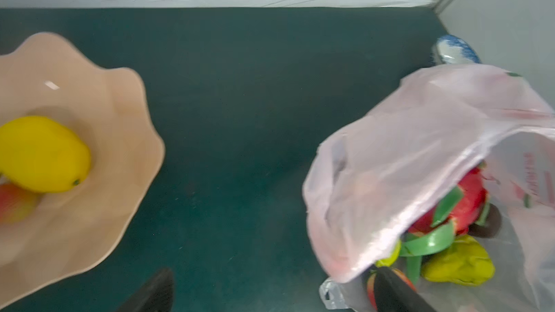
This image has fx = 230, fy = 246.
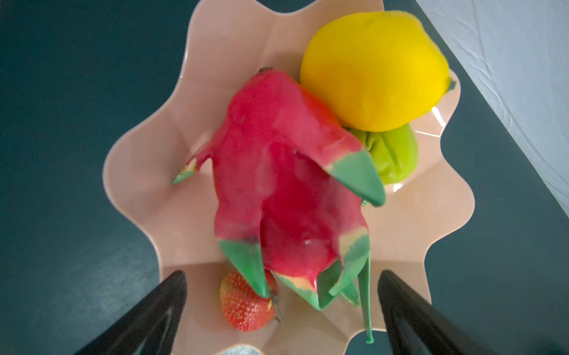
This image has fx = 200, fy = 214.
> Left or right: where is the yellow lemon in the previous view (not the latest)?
Left.
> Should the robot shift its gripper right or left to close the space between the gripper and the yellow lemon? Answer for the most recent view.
Right.
